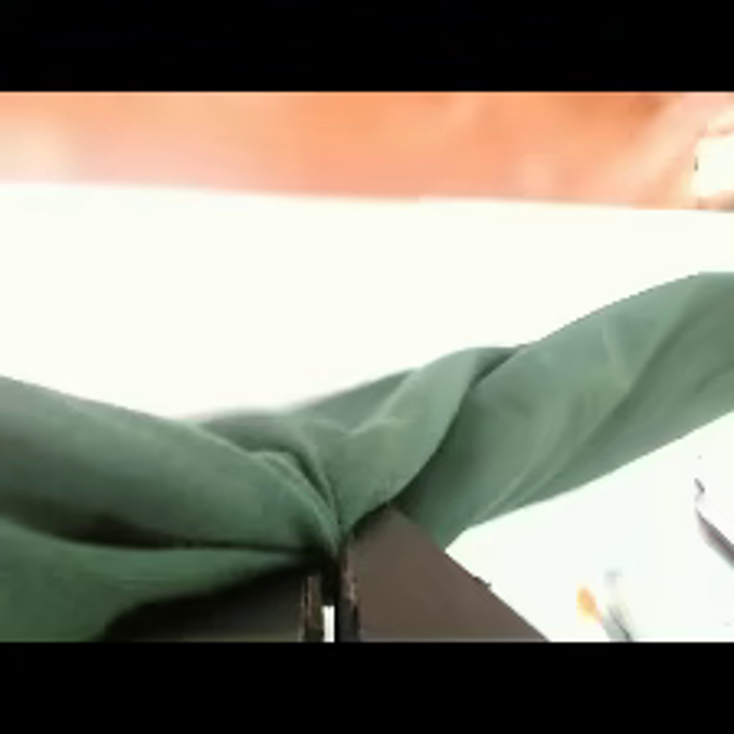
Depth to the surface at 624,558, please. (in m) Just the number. 0.904
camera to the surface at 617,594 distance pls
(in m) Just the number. 0.866
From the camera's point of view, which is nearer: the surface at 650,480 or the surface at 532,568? surface at 532,568
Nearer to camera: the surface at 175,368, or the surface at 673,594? surface at 175,368
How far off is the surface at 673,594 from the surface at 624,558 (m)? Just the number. 0.078
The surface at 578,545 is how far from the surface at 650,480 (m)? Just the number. 0.207
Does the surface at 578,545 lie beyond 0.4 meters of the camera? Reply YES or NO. YES
